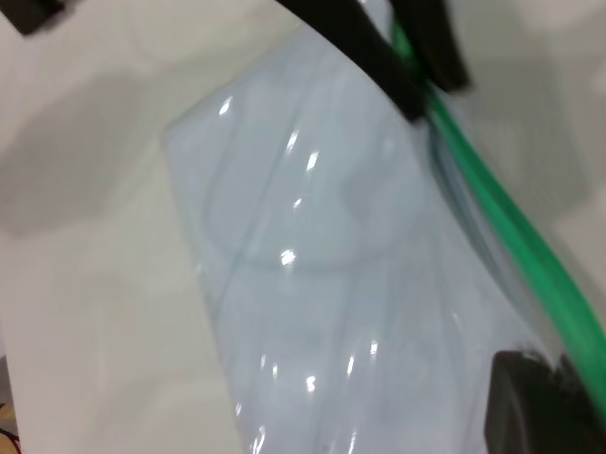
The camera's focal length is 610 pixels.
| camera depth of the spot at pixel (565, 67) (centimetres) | 27.8 |
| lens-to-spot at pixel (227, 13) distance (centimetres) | 41.0 |
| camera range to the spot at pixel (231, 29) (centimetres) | 40.2 |
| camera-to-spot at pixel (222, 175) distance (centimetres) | 36.5 |
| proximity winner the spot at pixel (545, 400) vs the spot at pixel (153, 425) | spot at pixel (545, 400) |
